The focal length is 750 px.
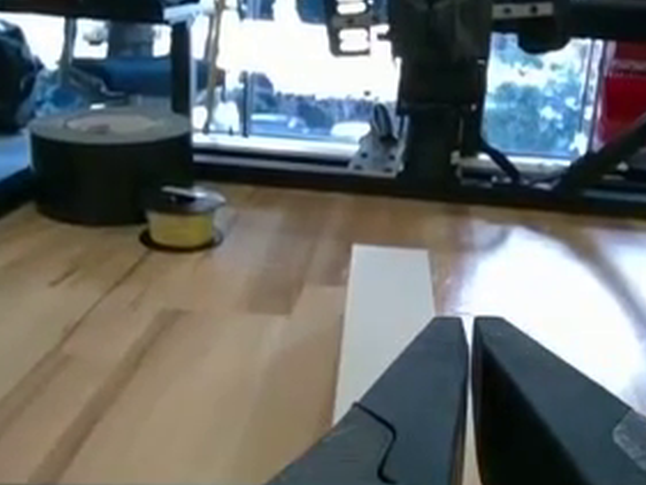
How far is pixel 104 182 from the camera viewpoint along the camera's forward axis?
617mm

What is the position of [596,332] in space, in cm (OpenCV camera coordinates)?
(17.6, 5.8, 46.5)

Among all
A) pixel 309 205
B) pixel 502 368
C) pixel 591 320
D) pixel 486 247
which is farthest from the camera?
pixel 309 205

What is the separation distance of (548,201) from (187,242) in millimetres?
340

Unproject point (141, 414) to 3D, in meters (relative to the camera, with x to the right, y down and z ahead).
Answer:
(-0.088, 0.084, 0.378)

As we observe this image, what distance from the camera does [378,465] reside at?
2.45 inches

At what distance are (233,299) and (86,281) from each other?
0.10m

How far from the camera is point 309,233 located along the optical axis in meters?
0.61

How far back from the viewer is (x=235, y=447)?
1.170ft

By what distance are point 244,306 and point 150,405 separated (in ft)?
0.36

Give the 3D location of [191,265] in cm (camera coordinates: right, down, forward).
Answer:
(-9.1, 1.6, 53.9)

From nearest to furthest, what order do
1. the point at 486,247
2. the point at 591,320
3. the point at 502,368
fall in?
the point at 502,368 → the point at 591,320 → the point at 486,247

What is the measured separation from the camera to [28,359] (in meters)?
0.42

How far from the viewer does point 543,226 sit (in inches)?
25.16

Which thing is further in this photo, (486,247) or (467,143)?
(467,143)

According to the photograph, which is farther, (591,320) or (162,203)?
(162,203)

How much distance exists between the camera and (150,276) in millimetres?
518

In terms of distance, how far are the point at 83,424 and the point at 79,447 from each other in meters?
0.02

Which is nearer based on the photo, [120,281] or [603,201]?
[120,281]

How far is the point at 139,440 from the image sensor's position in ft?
1.19

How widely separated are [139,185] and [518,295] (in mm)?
320

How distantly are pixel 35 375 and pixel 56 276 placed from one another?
0.12 m

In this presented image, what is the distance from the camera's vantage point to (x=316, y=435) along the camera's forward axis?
1.203 feet
